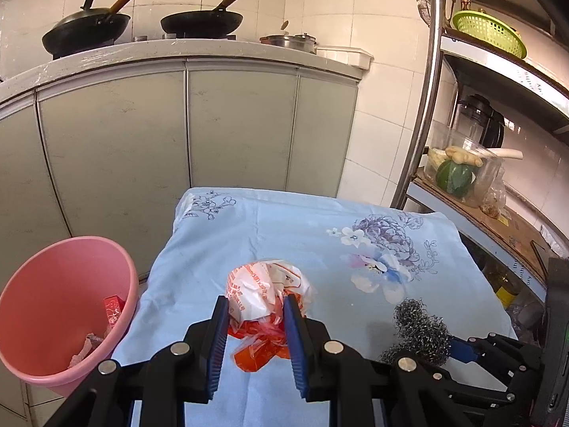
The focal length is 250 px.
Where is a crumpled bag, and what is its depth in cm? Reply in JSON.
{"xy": [267, 286], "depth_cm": 12.2}
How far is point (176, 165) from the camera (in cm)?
65.7
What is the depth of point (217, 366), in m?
0.082
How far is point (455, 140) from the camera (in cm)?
40.5
